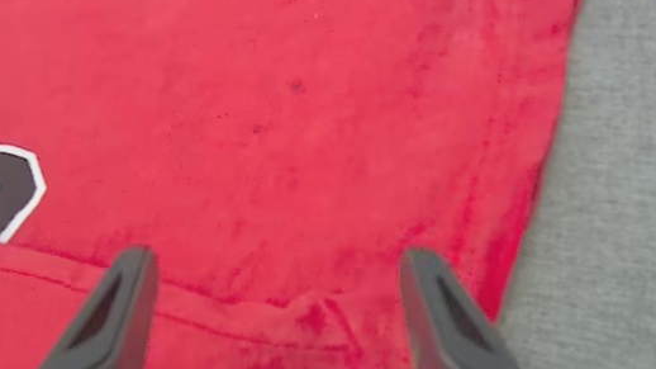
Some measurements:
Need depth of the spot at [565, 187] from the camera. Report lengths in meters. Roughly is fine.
0.16m

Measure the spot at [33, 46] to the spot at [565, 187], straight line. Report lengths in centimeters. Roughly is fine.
19cm

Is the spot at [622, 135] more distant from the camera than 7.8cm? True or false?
True

